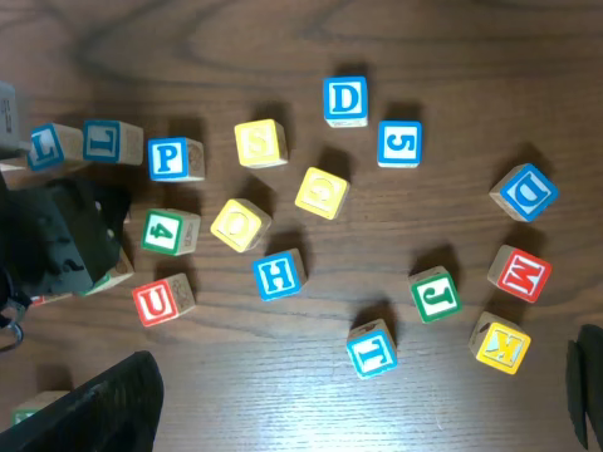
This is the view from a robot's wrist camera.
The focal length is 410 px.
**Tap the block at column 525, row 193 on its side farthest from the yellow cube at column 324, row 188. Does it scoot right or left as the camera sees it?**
left

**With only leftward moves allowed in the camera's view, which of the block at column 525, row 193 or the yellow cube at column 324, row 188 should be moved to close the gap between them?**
the block

